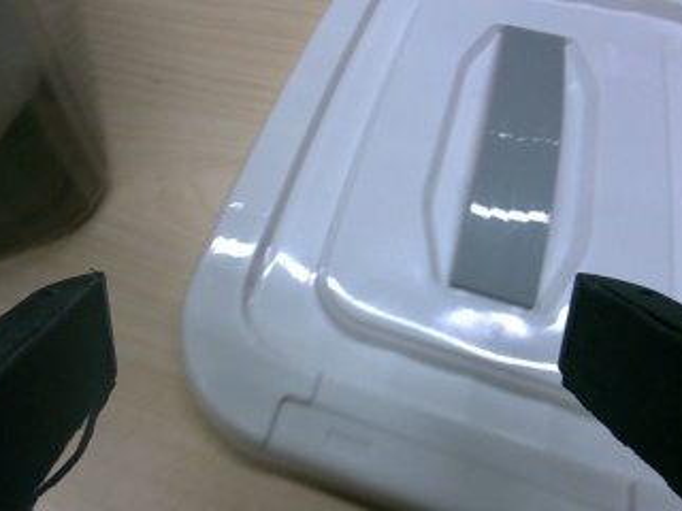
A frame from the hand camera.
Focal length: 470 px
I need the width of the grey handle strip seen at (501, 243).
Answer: 3 centimeters.
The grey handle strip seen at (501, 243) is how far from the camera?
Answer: 15 centimeters.
